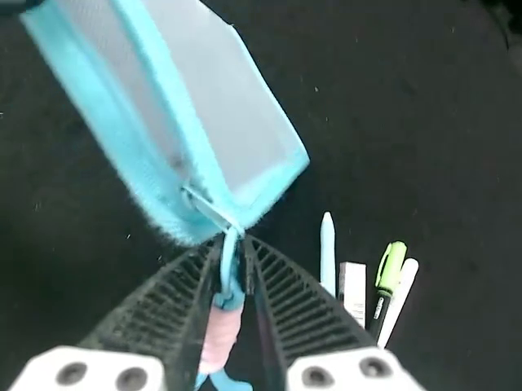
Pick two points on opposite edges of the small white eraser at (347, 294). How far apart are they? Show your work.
True size ≈ 2.1 cm
Endpoints: (338, 294), (365, 294)
Apparent size = 365 - 338 = 27 px
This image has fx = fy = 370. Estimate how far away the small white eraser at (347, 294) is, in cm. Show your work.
Depth = focal length × true size / apparent size = 370 × 2.1 / 27 = 28.8 cm
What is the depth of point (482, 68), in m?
0.377
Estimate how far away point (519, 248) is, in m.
0.340
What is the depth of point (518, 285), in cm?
33.1
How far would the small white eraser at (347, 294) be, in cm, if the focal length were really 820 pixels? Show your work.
Depth = focal length × true size / apparent size = 820 × 2.1 / 27 = 63.8 cm
